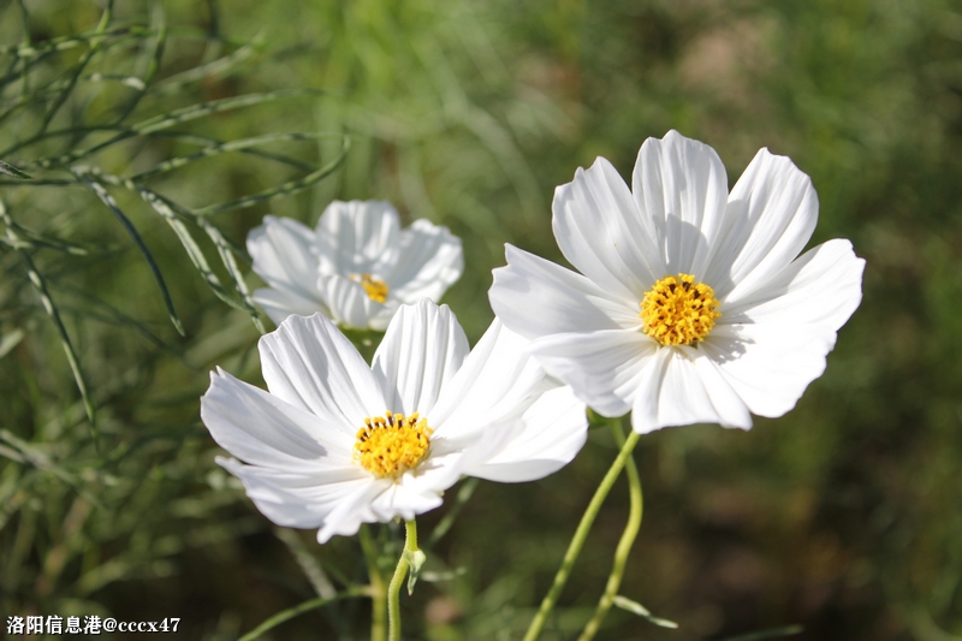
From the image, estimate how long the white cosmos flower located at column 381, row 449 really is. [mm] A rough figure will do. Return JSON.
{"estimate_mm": 69}

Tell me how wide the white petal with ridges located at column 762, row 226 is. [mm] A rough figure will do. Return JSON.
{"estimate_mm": 17}

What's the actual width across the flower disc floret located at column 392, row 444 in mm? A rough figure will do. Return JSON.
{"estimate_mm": 15}

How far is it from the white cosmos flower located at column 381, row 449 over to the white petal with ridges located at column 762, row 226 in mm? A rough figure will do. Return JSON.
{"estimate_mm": 88}

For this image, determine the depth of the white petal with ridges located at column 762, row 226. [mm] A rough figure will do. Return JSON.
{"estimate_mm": 256}

